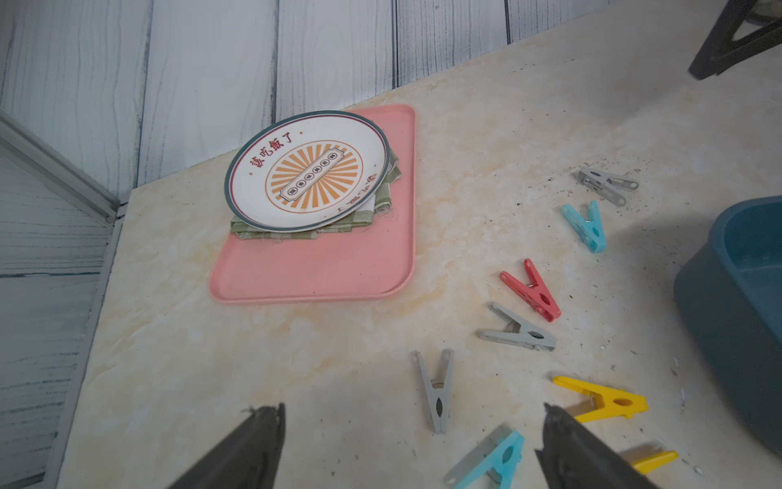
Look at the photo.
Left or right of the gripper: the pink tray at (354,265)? left
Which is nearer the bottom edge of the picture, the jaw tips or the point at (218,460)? the point at (218,460)
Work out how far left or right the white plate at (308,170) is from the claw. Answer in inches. left 4.5 in
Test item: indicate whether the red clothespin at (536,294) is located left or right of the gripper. right
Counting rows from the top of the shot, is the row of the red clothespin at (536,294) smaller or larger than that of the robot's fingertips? smaller
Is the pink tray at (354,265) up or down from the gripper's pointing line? down
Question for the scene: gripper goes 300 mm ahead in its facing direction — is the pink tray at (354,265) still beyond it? no
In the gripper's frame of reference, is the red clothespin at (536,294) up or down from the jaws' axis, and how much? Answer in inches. down 1.6 in
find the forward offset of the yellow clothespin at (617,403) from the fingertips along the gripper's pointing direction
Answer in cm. roughly 6.5 cm
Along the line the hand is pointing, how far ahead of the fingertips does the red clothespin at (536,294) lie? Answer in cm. roughly 13.0 cm
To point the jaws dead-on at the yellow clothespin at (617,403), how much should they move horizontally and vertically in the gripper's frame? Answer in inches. right 6.0 in, then down 3.3 in
